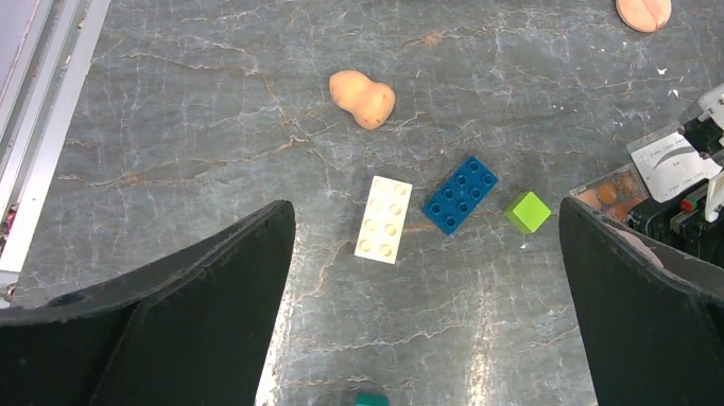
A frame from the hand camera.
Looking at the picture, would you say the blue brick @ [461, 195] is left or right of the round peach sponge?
left
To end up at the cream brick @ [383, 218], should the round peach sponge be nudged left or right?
left
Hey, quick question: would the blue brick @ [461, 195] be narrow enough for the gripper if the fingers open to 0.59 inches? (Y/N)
N
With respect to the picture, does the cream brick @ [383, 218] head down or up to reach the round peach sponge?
up
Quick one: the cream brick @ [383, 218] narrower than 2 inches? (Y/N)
Y
